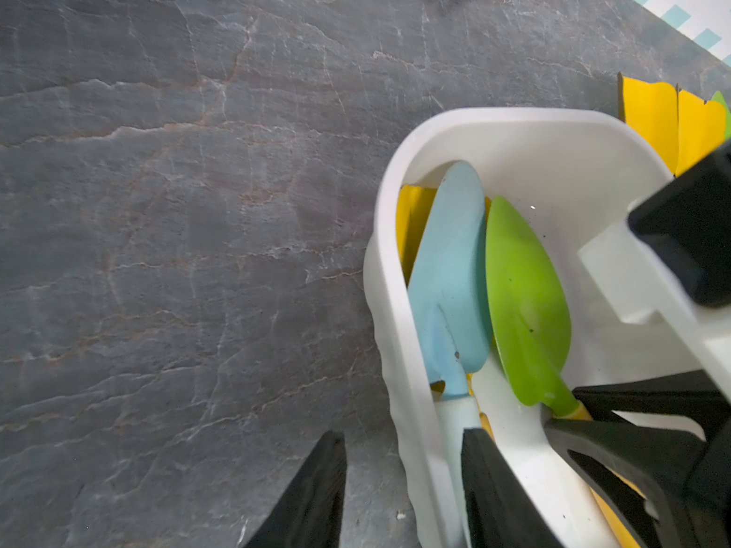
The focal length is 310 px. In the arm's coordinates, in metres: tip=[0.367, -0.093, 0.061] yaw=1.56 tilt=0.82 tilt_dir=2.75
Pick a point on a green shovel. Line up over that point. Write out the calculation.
Green shovel: at (523, 300)
Where the gripper would land: (395, 451)
Gap right in the picture ≈ 0.090 m
Gap up in the picture ≈ 0.057 m
Picture right, in the arm's axes = (cos(yaw), sin(yaw)) = (cos(1.56), sin(1.56)) = (0.011, 1.000)
Picture up, in the arm's axes = (-sin(yaw), cos(yaw)) = (-1.000, 0.011)
Move = gap right · picture right + gap up · picture up = 0.090 · (0.011, 1.000) + 0.057 · (-1.000, 0.011) = (-0.056, 0.091) m
Goal = tip + move = (0.367, -0.093) + (-0.056, 0.091) = (0.311, -0.002) m
Distance to move = √((-0.056)² + 0.091²) = 0.107 m
Lined up already (within 0.02 m)? 0.107 ≥ 0.02, so no
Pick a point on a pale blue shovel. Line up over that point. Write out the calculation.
Pale blue shovel: at (451, 271)
Where the gripper would land: (395, 451)
Gap right in the picture ≈ 0.036 m
Gap up in the picture ≈ 0.063 m
Picture right, in the arm's axes = (cos(yaw), sin(yaw)) = (cos(1.56), sin(1.56)) = (0.011, 1.000)
Picture up, in the arm's axes = (-sin(yaw), cos(yaw)) = (-1.000, 0.011)
Move = gap right · picture right + gap up · picture up = 0.036 · (0.011, 1.000) + 0.063 · (-1.000, 0.011) = (-0.063, 0.037) m
Goal = tip + move = (0.367, -0.093) + (-0.063, 0.037) = (0.304, -0.056) m
Distance to move = √((-0.063)² + 0.037²) = 0.073 m
Lined up already (within 0.02 m)? 0.073 ≥ 0.02, so no
